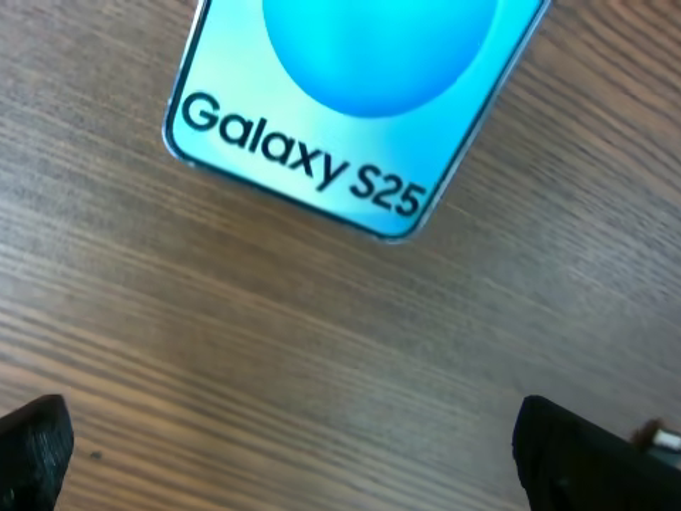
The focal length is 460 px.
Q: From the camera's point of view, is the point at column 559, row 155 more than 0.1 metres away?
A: yep
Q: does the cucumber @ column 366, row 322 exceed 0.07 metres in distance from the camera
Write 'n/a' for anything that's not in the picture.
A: n/a
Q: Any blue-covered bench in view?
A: nope
